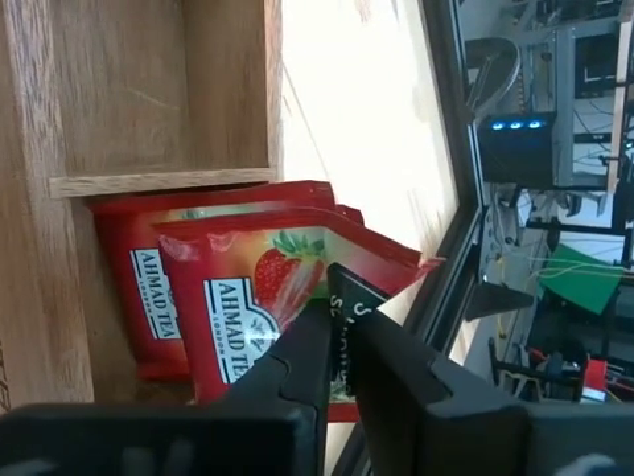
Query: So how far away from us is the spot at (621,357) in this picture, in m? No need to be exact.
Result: It's roughly 3.67 metres from the lens.
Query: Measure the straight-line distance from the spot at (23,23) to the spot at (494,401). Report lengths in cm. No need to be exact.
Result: Somewhere around 10 centimetres.
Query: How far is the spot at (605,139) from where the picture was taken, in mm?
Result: 3149 millimetres.
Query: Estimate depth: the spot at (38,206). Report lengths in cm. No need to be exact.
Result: Its depth is about 8 centimetres.
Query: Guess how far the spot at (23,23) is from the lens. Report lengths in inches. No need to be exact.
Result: It's 3 inches away.
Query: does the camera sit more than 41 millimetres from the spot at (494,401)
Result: yes
